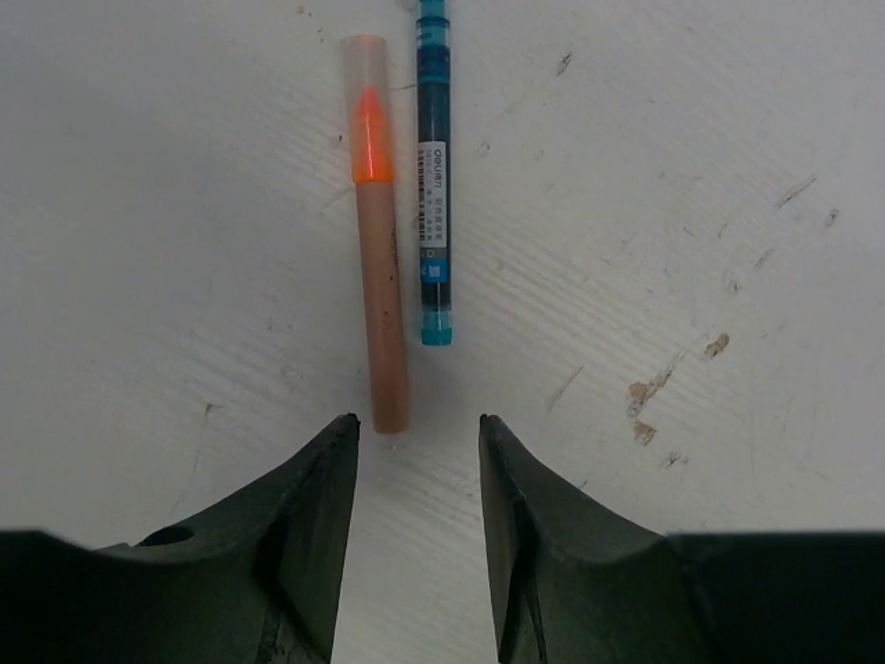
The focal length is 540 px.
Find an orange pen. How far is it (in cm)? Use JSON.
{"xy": [364, 51], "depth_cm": 14.8}
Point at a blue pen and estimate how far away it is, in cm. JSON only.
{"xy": [434, 125], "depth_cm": 15.3}
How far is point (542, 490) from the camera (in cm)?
9.3
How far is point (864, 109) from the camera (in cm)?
16.7
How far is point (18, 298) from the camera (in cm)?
16.0
